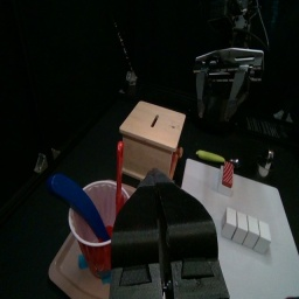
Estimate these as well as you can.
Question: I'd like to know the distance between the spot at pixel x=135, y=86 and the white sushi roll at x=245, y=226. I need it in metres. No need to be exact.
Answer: roughly 0.68 metres

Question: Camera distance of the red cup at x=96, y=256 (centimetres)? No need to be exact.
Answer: roughly 26 centimetres

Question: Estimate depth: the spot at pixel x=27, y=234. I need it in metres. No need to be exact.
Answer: roughly 0.37 metres

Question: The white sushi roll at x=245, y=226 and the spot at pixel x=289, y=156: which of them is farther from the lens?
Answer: the spot at pixel x=289, y=156

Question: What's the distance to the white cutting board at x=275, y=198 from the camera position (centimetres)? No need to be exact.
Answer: roughly 51 centimetres

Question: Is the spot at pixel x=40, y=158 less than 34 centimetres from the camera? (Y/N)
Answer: N

